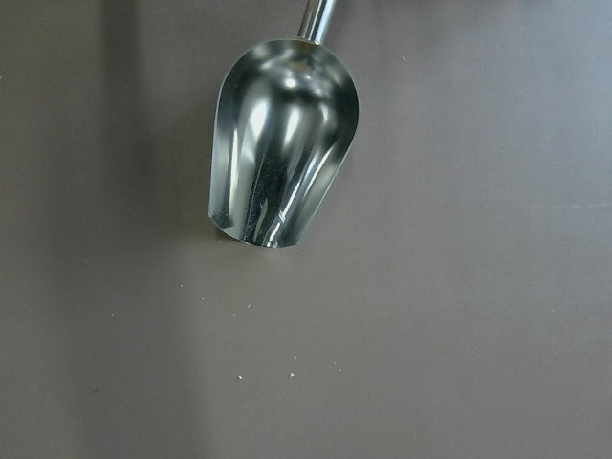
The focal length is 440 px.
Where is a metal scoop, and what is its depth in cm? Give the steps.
Position in the image: (288, 109)
Edge pixels: (272, 246), (295, 38)
Size in pixels = sqrt((295 - 272)**2 + (246 - 38)**2) = 209 px
True size ~ 14.4 cm
Depth = focal length * true size / size in pixels = 440 * 14.4 / 209 = 30.3 cm
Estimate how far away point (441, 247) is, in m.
0.352
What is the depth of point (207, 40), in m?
0.333
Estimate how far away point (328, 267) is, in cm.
34.4
